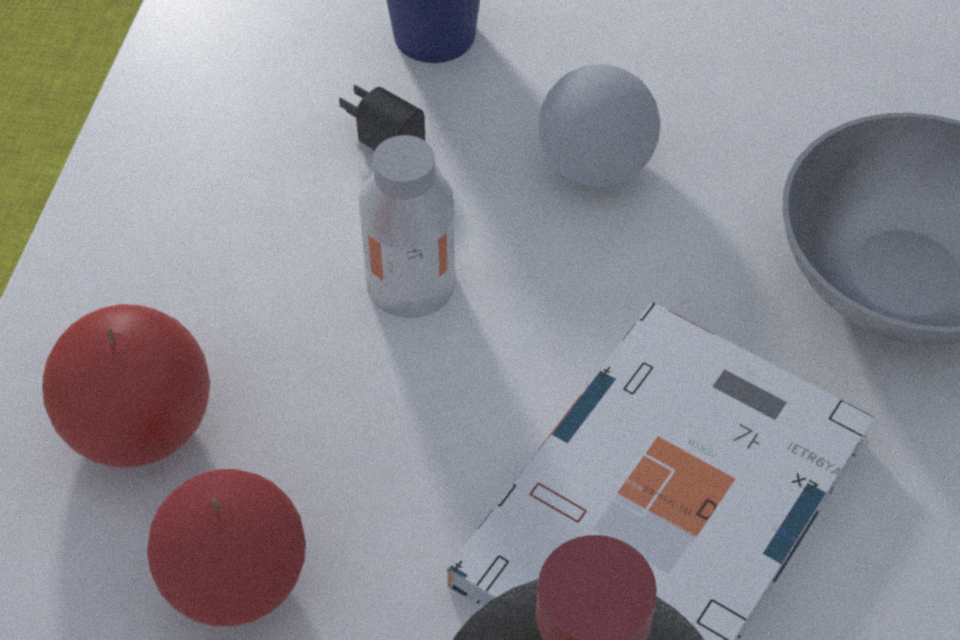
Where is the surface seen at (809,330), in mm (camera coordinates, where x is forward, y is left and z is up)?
(833, -172, -5)

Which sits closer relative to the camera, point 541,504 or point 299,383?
point 541,504

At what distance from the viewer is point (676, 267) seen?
858 millimetres

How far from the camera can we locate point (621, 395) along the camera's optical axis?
78.6cm

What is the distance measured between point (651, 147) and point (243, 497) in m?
0.304

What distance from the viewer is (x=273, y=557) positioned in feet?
2.285

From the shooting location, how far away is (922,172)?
869 mm

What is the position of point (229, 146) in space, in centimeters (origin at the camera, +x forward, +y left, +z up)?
(91.0, 14.3, 9.9)

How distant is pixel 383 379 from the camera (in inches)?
32.10

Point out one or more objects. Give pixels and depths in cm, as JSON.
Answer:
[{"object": "ball", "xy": [599, 125], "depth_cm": 84.1}, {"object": "plug", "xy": [384, 116], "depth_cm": 87.9}]

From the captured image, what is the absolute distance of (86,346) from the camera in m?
0.740

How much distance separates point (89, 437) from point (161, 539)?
0.072 metres

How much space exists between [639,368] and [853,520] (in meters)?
0.126

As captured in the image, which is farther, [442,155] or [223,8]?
[223,8]

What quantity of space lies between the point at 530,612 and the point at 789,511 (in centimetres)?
34.4

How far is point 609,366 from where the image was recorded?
2.613 ft

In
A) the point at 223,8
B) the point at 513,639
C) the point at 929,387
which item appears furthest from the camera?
the point at 223,8

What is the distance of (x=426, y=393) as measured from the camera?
810 mm
